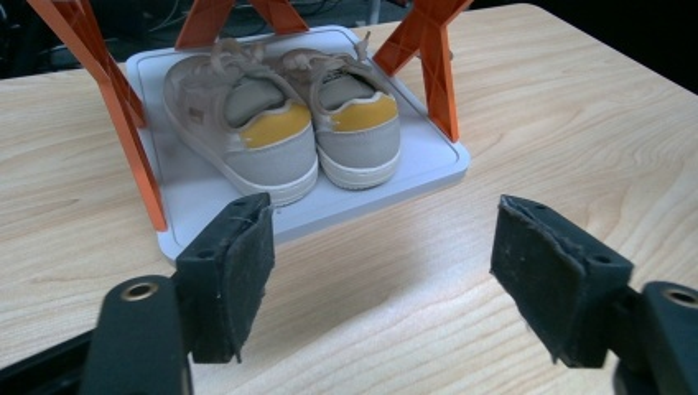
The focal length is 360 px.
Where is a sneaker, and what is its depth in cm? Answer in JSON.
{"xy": [239, 114], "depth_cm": 22.1}
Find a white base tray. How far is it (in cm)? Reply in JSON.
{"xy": [196, 191], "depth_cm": 25.2}
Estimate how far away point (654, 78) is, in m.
0.433
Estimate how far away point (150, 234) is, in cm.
23.8
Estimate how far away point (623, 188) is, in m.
0.303
